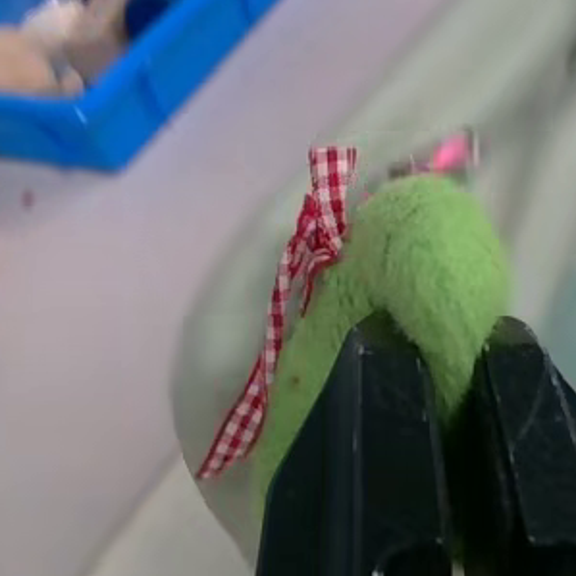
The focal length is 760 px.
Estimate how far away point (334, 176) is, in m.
0.113
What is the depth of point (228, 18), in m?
0.513
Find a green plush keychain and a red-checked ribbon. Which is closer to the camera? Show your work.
Green plush keychain: at (415, 264), depth ≈ 8.7 cm
Red-checked ribbon: at (313, 237), depth ≈ 11.3 cm
Comparison: 8.7 < 11.3
Closer to the camera: green plush keychain
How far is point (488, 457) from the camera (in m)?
0.068
